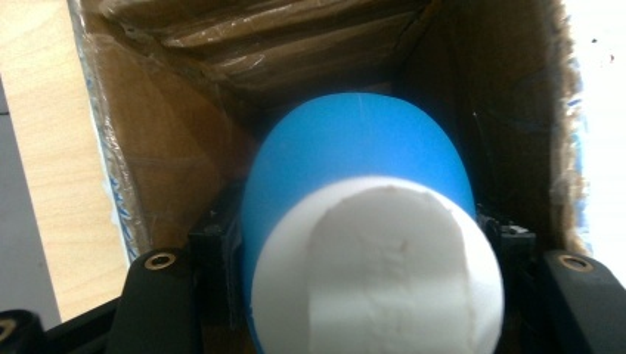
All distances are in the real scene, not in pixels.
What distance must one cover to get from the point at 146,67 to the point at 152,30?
0.011 meters

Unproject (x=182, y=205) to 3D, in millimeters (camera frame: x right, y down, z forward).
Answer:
(-32, 7, 79)

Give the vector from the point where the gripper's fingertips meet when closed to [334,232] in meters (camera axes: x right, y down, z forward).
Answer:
(-0.006, 0.003, -0.052)

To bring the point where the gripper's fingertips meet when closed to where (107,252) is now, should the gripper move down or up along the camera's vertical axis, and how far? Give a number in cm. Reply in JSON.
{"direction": "down", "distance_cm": 5.8}

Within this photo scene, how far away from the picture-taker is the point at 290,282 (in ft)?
0.203

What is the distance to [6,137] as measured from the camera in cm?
93.5

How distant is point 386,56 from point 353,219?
0.122m

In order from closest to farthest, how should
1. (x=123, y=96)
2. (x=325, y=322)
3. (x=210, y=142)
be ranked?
(x=325, y=322)
(x=123, y=96)
(x=210, y=142)

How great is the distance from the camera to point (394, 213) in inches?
2.44

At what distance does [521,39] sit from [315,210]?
6.2 centimetres

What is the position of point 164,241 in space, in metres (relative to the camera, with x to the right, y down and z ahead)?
(-0.033, 0.014, 0.071)

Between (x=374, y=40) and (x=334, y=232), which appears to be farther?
(x=374, y=40)

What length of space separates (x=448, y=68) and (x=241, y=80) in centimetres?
8.8

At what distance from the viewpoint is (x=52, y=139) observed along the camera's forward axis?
27.5 centimetres

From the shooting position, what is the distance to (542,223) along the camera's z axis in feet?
0.204

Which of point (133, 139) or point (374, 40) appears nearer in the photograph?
point (133, 139)

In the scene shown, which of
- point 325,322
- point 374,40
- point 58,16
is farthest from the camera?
point 58,16

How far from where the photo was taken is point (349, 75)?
0.179m

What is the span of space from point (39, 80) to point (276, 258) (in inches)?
12.85

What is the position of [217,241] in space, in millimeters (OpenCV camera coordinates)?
(-22, 14, 73)

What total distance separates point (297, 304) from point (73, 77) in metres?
0.310

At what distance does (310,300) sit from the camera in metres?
0.061

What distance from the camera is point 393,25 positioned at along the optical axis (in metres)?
0.126

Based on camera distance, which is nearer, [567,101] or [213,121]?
[567,101]

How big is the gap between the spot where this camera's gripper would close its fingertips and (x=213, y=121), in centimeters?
5.9

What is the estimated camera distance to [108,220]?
274 mm

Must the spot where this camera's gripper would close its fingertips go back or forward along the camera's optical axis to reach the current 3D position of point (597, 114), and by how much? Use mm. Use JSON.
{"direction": "forward", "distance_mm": 106}
